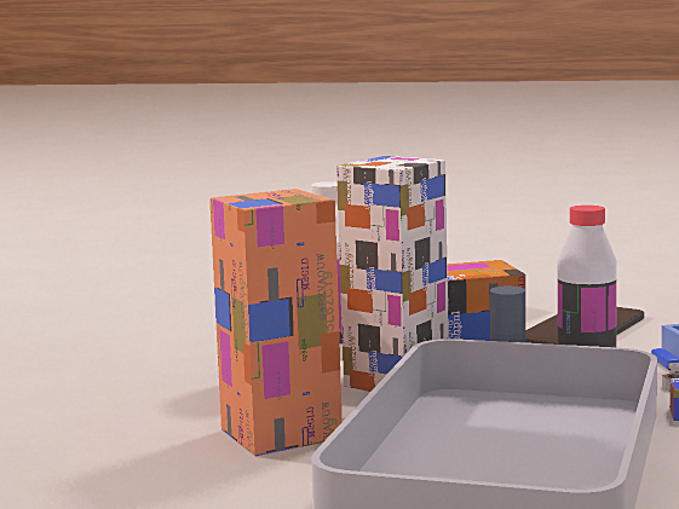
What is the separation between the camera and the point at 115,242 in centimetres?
180.8

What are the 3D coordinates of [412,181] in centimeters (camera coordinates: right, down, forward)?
(6.0, -6.0, 106.6)

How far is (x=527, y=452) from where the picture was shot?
37.35 inches

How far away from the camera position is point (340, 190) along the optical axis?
109.1cm

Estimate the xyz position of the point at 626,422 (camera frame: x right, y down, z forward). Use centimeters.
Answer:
(22.4, 13.1, 100.5)

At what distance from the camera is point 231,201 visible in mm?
970

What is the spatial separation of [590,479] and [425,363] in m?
0.230

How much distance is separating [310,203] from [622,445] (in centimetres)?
29.3

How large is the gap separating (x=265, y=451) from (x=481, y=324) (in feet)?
0.913

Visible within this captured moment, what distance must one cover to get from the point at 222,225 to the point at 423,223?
0.194 m

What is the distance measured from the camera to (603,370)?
105.8 cm

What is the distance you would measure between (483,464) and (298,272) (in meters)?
0.195

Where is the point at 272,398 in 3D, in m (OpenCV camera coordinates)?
(-0.050, 0.107, 0.968)

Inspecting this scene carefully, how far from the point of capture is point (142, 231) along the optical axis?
1.883 metres

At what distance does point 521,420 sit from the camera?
3.343ft

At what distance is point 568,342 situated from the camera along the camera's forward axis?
43.52 inches

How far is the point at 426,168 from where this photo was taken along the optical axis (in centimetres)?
108.1
